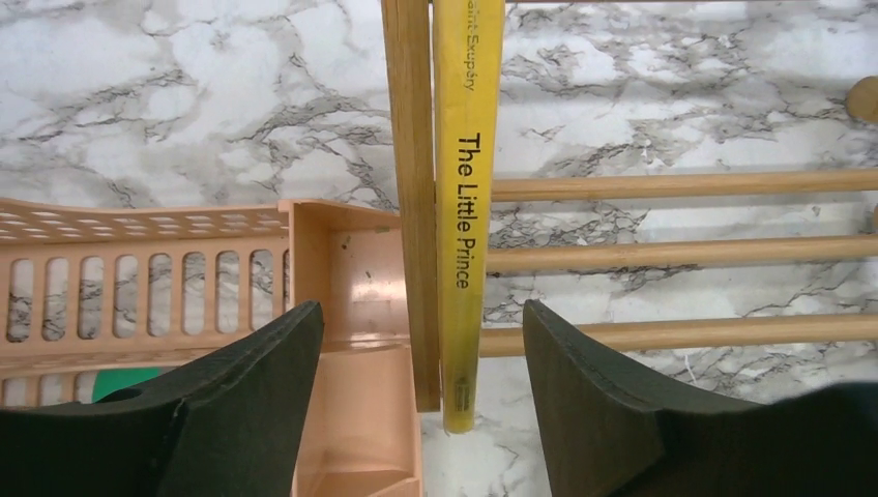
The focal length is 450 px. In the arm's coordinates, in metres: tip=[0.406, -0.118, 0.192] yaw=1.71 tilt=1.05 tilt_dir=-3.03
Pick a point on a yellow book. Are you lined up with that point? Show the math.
Yellow book: at (467, 20)
Spot straight below the gripper: (421, 311)
Offset right in the image ≈ 0.009 m
Offset up in the image ≈ 0.056 m
Image right, in the arm's axes = (cos(yaw), sin(yaw)) = (cos(1.71), sin(1.71)) = (-0.139, 0.990)
Image up, in the arm's axes = (-sin(yaw), cos(yaw)) = (-0.990, -0.139)
Move = offset right * image right + offset up * image up = 0.009 * (-0.139, 0.990) + 0.056 * (-0.990, -0.139) = (-0.057, 0.001) m
Target = tip + move = (0.406, -0.118) + (-0.057, 0.001) = (0.349, -0.117) m
Length of the move = sqrt((-0.057)^2 + 0.001^2) = 0.057 m
Lined up (within 0.02 m)? 0.057 >= 0.02, so no
